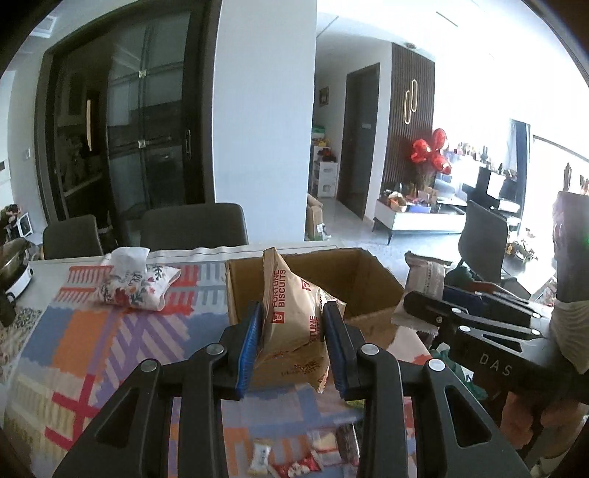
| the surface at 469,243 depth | 114.6 centimeters |
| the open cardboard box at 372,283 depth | 35.9 centimeters |
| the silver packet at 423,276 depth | 15.6 centimeters |
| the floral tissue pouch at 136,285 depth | 39.4 centimeters |
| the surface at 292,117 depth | 117.4 centimeters |
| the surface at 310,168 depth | 385.0 centimeters |
